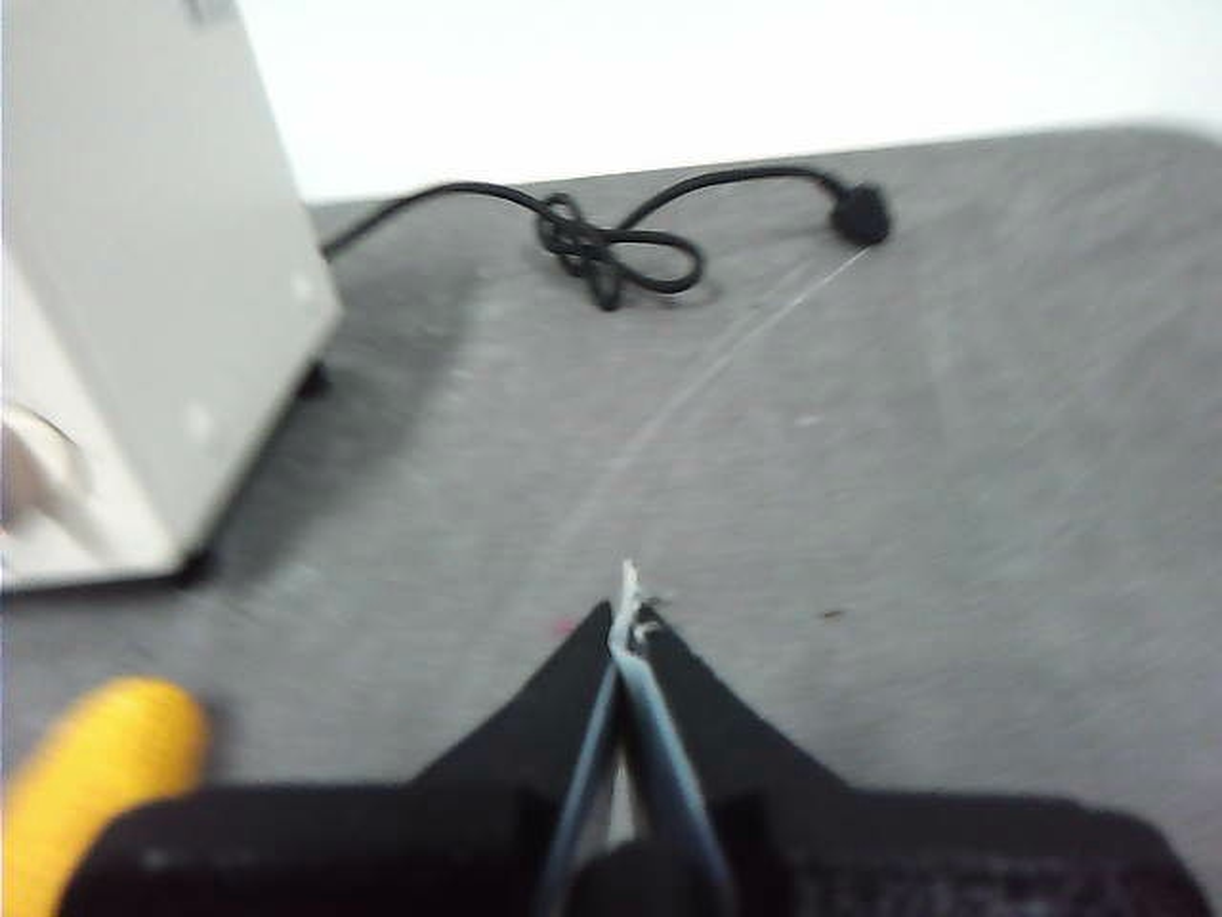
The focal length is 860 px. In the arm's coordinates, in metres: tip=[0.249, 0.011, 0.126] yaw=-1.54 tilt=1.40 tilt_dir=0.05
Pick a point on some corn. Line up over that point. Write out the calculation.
Corn: at (96, 784)
Where the gripper would land: below the image
Offset right in the image ~ -0.152 m
Offset up in the image ~ 0.053 m
Image right, in the arm's axes = (cos(yaw), sin(yaw)) = (cos(-1.54), sin(-1.54)) = (0.031, -1.000)
Image up, in the arm's axes = (-sin(yaw), cos(yaw)) = (1.000, 0.031)
Move = offset right * image right + offset up * image up = -0.152 * (0.031, -1.000) + 0.053 * (1.000, 0.031) = (0.048, 0.154) m
New position = tip + move = (0.249, 0.011) + (0.048, 0.154) = (0.297, 0.165) m
Distance to move = sqrt(0.048**2 + 0.154**2) = 0.161 m
Lined up before moving (within 0.02 m)? 0.161 >= 0.02, so no
